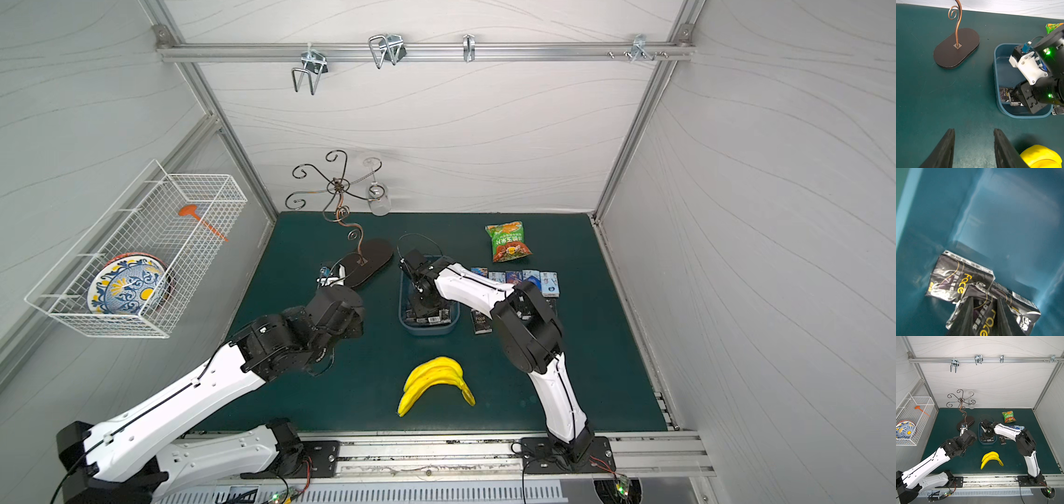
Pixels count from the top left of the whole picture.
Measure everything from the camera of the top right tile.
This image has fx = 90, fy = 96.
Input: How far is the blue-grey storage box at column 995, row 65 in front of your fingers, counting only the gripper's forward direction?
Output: ~232 mm
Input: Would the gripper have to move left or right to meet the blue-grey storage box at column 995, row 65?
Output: right
